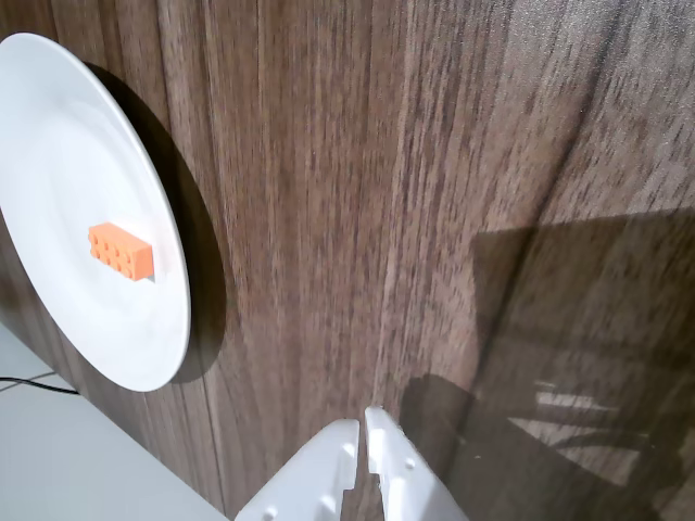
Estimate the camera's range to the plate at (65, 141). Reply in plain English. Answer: I'd say 212mm.
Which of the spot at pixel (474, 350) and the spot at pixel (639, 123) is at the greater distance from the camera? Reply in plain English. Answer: The spot at pixel (474, 350), it's more distant.
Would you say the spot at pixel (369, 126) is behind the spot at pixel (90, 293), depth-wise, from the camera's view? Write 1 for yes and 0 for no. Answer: 0
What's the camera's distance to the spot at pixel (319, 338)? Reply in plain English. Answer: Looks like 156mm.
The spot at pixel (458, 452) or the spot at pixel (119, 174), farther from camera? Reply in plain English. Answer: The more distant is the spot at pixel (119, 174).
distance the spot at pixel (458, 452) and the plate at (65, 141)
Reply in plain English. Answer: Looks like 249mm.
